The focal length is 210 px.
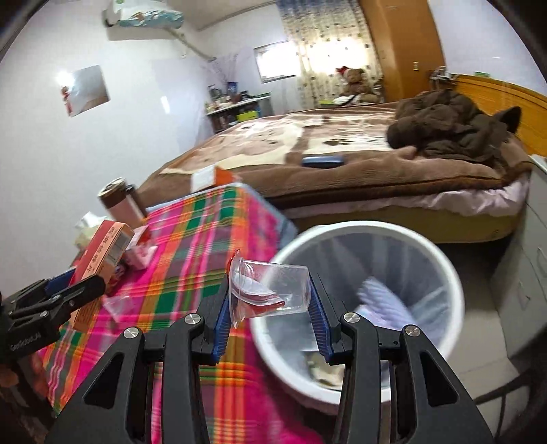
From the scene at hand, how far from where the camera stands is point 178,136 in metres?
1.881

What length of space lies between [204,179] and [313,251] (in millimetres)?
382

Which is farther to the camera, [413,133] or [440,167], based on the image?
[413,133]

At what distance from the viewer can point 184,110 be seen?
1917 millimetres

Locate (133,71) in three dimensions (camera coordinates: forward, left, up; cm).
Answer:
(120.8, 120.5, 140.7)

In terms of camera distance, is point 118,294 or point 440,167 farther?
point 440,167

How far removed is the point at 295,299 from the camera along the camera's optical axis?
0.339ft

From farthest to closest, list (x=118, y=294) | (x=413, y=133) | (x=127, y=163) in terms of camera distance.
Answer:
(x=127, y=163) > (x=413, y=133) > (x=118, y=294)

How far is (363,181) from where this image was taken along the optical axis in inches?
19.83

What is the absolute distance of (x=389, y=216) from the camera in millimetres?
515

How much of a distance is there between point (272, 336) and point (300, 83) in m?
2.675

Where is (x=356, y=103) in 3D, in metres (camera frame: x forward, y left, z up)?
(1.846, -0.956, 1.329)

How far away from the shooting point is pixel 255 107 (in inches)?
86.47

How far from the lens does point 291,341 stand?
245 millimetres

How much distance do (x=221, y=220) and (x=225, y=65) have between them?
2813mm

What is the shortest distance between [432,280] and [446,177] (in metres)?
0.417

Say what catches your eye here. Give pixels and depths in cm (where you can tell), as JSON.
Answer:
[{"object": "clear plastic cup", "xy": [270, 290]}, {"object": "white trash bin", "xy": [444, 273], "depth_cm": 17.7}, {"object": "clear bag", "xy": [116, 304]}, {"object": "medicine box", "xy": [103, 253], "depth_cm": 14.2}]

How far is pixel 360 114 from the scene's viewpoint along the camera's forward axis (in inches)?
48.24
